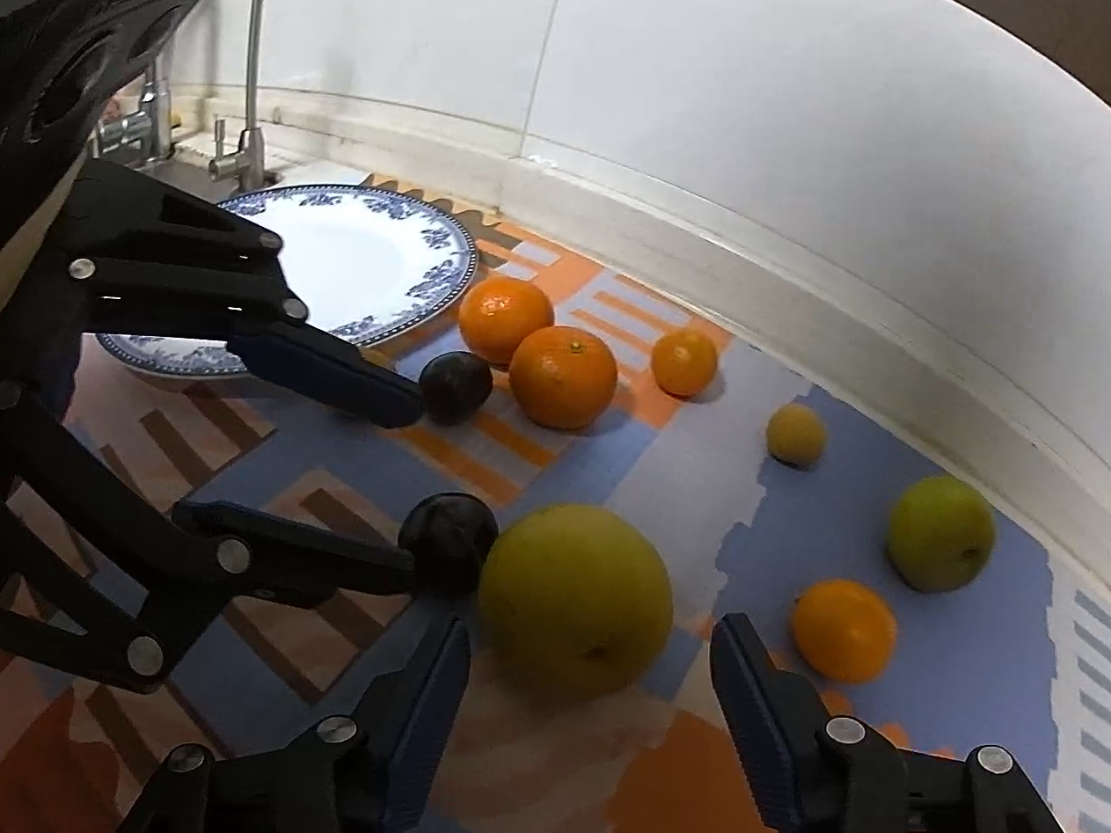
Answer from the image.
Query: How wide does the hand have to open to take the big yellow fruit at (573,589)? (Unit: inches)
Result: 2
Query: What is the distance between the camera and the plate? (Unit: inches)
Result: 10
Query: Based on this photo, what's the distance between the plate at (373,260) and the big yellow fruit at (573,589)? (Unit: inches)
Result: 9
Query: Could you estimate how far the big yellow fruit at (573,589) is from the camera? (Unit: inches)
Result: 4
